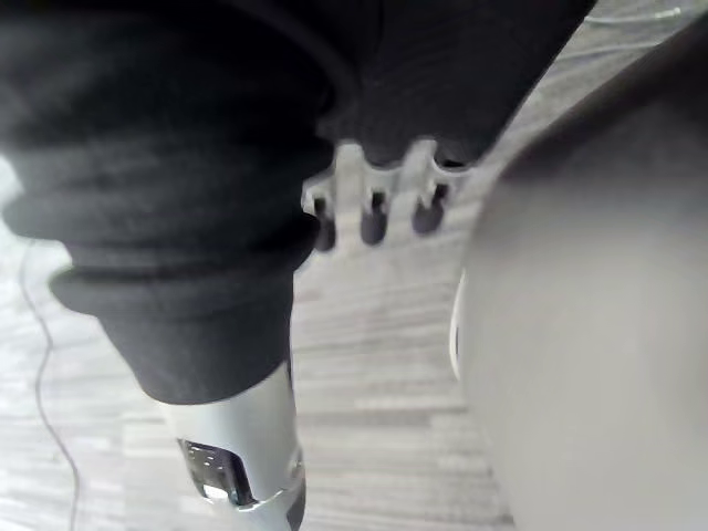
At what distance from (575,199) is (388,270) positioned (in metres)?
0.552

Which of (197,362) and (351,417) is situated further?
(351,417)

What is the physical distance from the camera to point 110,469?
3.326ft

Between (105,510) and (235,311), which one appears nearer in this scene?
(235,311)

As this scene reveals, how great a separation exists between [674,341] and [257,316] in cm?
11.2

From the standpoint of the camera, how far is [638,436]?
0.334 feet

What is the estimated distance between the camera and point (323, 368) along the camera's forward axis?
2.353 ft

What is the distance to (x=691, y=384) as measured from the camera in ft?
0.294

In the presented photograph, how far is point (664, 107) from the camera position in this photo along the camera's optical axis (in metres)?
0.096

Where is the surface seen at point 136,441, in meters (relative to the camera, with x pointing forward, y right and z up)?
(0.964, -0.604, -0.470)

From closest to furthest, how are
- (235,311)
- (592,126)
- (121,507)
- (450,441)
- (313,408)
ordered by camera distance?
1. (235,311)
2. (592,126)
3. (450,441)
4. (313,408)
5. (121,507)

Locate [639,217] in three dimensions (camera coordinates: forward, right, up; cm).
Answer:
(9.9, 8.7, 1.8)

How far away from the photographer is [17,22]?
0.035 metres

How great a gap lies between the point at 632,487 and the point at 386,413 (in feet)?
1.905

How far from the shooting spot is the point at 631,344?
0.101m

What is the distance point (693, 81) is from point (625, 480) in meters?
0.121

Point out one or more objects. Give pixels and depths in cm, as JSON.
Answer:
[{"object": "grey striped carpet", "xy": [376, 366], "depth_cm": 66.5}]

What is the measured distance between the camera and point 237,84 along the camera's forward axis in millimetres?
47
